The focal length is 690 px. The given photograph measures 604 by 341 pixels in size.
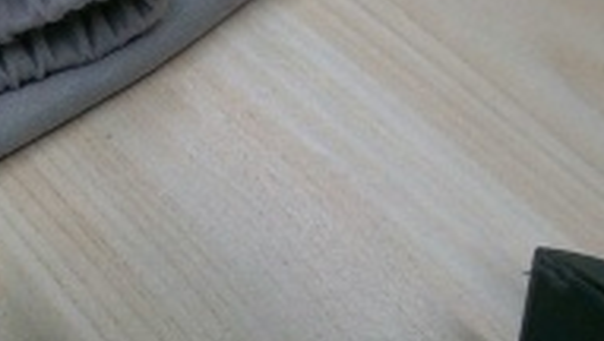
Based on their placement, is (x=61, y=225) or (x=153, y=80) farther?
(x=153, y=80)

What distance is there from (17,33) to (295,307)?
67 millimetres

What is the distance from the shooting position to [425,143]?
13.0cm

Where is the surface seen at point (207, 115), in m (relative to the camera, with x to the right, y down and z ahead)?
(-0.018, -0.010, 0.128)

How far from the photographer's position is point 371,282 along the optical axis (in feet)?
0.370

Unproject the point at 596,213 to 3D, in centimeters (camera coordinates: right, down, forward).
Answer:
(4.9, 0.8, 12.6)

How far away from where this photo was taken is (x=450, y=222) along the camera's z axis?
12.1 centimetres

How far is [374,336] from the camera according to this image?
107 millimetres

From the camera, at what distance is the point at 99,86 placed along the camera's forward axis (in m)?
0.123

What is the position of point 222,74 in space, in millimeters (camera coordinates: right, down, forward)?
(-16, -18, 134)

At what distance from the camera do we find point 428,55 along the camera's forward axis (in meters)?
0.143

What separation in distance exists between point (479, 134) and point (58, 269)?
0.259ft

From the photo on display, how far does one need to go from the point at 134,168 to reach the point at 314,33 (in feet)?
0.156

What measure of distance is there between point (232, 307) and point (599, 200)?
2.63 inches

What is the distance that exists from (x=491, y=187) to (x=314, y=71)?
0.039 meters

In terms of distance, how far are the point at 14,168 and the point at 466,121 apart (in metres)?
0.083

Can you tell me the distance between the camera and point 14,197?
113 mm

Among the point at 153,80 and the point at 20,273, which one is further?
the point at 153,80

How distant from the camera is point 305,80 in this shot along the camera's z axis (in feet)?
0.446

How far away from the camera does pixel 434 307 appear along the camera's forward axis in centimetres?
11.2

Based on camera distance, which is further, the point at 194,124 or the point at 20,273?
the point at 194,124
